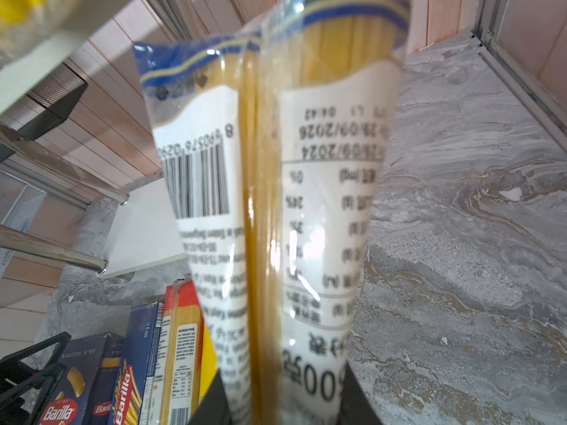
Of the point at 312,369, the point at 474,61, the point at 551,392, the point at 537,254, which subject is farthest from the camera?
the point at 474,61

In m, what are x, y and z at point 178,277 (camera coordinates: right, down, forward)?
(-0.216, 0.124, 0.483)

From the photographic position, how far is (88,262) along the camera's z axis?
46.5 centimetres

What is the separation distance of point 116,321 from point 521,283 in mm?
676

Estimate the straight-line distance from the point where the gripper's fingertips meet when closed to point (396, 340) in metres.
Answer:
0.261

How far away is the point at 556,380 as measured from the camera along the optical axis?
0.763ft

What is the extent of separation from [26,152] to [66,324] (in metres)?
0.392

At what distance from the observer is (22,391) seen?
11.00 inches

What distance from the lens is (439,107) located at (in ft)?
1.329

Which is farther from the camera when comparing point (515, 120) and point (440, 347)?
point (515, 120)

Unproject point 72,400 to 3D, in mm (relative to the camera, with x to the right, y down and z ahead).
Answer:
(-335, 280, 371)

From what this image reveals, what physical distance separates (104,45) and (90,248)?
0.509 m

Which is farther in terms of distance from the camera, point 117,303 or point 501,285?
point 117,303

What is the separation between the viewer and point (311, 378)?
55 millimetres

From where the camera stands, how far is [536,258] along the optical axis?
0.274 metres

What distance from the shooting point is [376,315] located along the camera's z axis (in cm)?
31.3

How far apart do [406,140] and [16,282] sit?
3.346ft

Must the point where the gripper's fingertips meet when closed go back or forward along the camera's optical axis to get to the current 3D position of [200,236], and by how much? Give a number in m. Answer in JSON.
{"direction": "back", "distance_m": 0.038}

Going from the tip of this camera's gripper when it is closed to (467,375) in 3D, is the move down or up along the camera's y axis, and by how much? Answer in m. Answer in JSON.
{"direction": "down", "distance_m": 0.111}

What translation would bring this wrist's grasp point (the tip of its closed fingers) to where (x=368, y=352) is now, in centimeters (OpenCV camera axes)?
(10.8, 11.4, 20.4)

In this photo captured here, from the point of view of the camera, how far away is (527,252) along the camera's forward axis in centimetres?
27.9

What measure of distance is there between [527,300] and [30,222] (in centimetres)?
99.8

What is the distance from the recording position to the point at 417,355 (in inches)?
11.01

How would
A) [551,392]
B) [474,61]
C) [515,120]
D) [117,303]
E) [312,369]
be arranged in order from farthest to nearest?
[117,303], [474,61], [515,120], [551,392], [312,369]

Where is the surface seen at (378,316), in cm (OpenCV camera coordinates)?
(12.2, 12.6, 31.1)

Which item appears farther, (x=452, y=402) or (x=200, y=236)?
(x=452, y=402)

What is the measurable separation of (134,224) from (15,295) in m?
0.467
